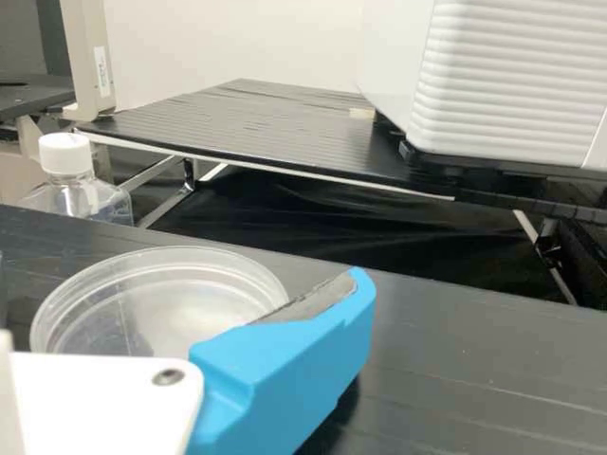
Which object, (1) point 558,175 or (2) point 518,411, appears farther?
(1) point 558,175

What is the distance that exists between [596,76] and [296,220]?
1.529ft

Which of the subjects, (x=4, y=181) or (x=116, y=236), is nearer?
(x=116, y=236)

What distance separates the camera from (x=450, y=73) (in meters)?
0.305

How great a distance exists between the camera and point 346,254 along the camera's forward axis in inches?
24.24

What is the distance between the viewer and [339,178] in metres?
0.415

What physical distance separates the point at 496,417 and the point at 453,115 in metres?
0.223

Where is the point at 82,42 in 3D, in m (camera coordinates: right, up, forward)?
(-0.223, 0.187, 0.435)

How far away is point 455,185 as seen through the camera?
0.399 m

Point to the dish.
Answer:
(166, 307)

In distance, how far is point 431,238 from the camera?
67.3cm

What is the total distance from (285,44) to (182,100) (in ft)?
1.601

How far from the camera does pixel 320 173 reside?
0.415 metres

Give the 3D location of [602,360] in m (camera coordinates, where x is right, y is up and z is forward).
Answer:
(0.135, -0.060, 0.193)

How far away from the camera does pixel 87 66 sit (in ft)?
1.466

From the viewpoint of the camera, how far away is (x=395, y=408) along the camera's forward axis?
0.160m

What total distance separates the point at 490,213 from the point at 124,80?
98.9 centimetres

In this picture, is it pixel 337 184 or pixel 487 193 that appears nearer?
pixel 487 193
